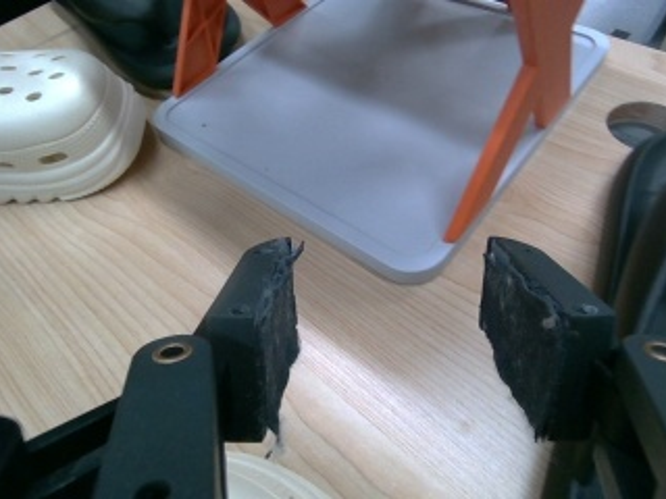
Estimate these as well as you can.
[INFO] distance camera to the surface at column 538, row 292: 7.9 cm
[INFO] distance camera to the surface at column 169, row 362: 6.7 cm
[INFO] distance camera to the surface at column 452, row 364: 21.2 cm
[INFO] distance camera to the surface at column 90, row 235: 29.0 cm
[INFO] distance camera to the surface at column 173, row 379: 6.4 cm
